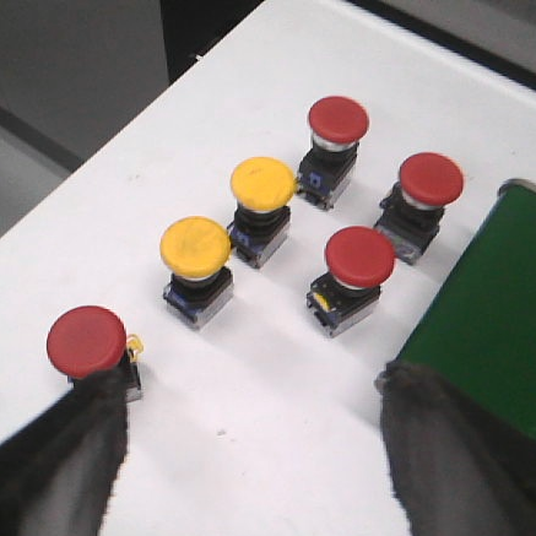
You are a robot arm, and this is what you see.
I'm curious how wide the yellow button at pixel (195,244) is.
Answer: about 3.7 cm
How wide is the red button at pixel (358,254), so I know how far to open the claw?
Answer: about 3.7 cm
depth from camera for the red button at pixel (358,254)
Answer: about 32.7 cm
